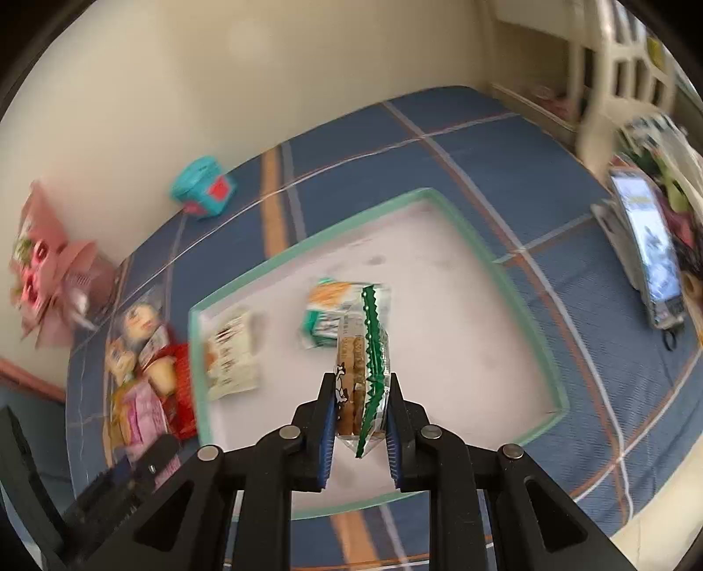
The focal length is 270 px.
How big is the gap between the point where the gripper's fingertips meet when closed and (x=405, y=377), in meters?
0.083

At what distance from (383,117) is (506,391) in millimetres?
432

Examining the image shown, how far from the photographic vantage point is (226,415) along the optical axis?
0.232m

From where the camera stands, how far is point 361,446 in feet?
0.303

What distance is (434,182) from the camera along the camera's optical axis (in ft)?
0.897

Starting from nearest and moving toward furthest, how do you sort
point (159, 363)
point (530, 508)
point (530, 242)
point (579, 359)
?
point (530, 508) < point (579, 359) < point (530, 242) < point (159, 363)

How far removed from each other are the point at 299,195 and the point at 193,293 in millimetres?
193

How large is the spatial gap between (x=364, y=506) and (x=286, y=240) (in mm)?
275

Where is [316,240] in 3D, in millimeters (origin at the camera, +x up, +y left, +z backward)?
(67, 38, -254)

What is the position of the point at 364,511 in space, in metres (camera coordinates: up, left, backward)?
(-0.157, -0.006, -0.167)

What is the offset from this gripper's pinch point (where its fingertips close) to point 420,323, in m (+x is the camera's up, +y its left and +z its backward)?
(0.025, -0.051, -0.086)

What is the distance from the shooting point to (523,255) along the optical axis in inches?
8.34

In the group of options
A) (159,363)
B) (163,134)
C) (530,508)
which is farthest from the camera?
(163,134)

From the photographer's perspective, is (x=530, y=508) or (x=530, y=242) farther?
(x=530, y=242)

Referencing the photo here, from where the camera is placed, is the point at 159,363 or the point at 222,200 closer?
the point at 159,363

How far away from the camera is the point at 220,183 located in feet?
1.181

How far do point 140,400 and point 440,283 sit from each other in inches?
10.11

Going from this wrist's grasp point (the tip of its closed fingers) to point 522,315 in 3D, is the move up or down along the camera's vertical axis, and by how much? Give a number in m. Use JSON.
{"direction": "up", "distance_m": 0.032}

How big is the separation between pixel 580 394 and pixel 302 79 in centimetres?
55.8

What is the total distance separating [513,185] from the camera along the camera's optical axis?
0.801 feet

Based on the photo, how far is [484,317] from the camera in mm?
201

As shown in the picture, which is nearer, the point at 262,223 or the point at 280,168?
the point at 262,223

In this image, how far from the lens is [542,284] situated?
0.643 ft

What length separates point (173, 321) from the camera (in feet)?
1.019

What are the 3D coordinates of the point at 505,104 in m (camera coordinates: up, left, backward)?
(0.359, -0.262, -0.317)

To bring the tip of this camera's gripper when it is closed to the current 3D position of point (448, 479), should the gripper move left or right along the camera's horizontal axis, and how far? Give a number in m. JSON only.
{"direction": "right", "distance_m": 0.022}

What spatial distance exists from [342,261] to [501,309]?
6.04 inches
